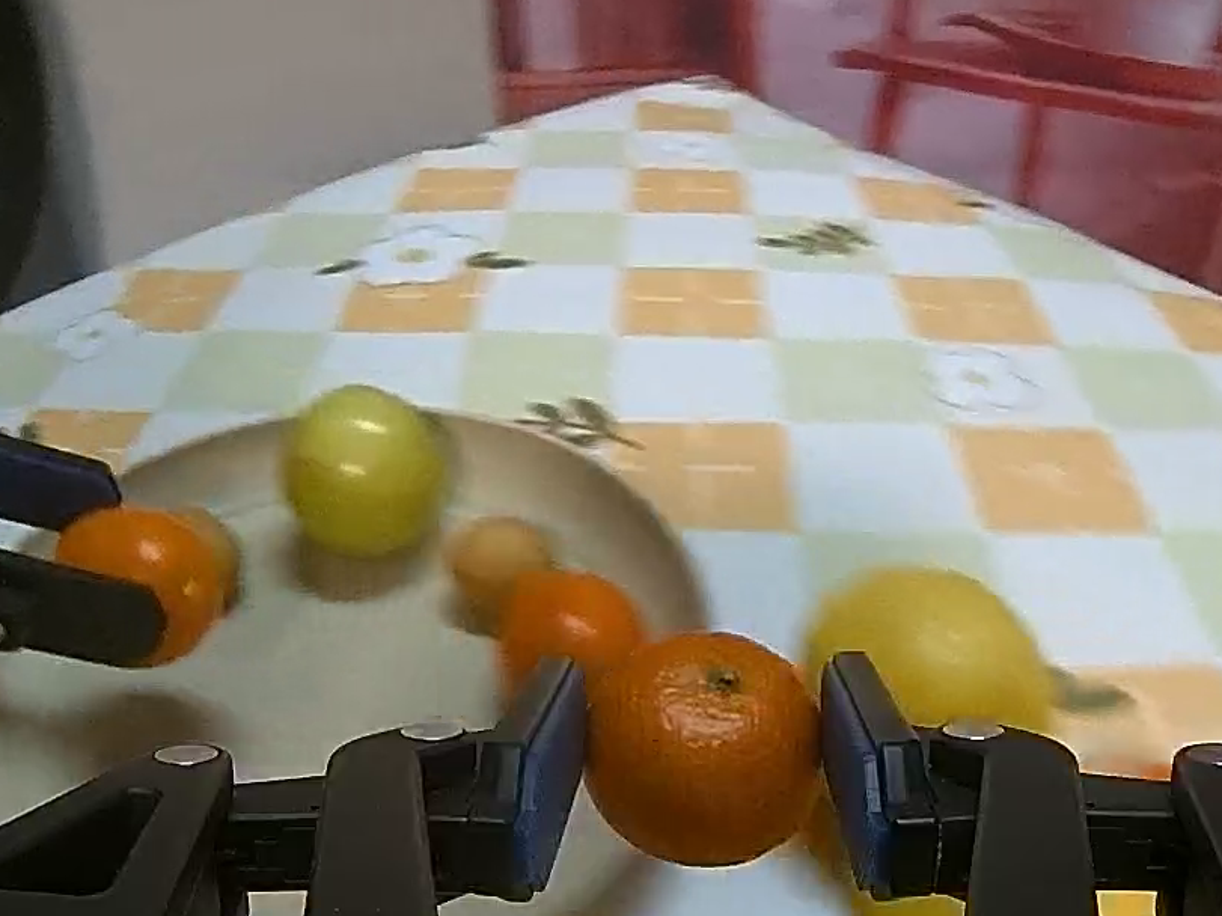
1. Which half of a mirrored copy of this photo contains the green apple, right or left?
Right.
2. Is it wrong to say the orange at (x=708, y=729) isn't to the left of the green apple?
No.
3. Reading the photo as a north-up map, which of the orange at (x=708, y=729) or the green apple would you reach first when walking in from its southern edge?
The orange.
4. Using screen coordinates where y increases downward, is the dy needed to move a cursor from the orange at (x=708, y=729) to the green apple positive or negative?
Negative.
